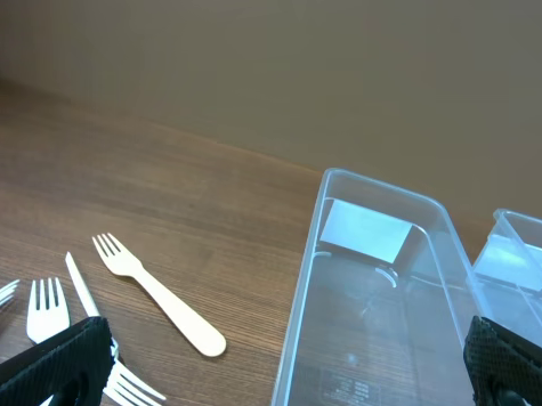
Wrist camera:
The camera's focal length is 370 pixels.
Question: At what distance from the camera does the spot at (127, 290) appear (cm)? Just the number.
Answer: 31.8

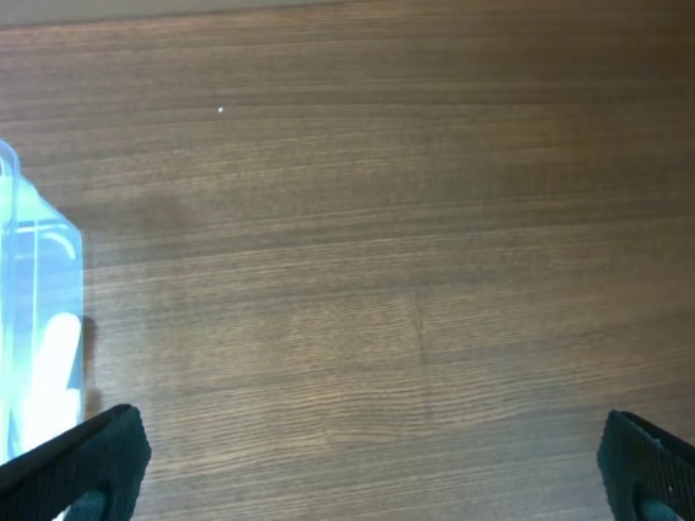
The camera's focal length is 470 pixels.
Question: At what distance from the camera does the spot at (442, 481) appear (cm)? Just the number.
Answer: 31.4

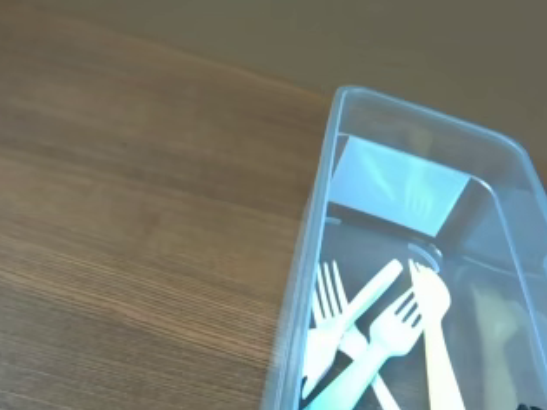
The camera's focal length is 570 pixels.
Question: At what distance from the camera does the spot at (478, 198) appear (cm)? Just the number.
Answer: 40.5

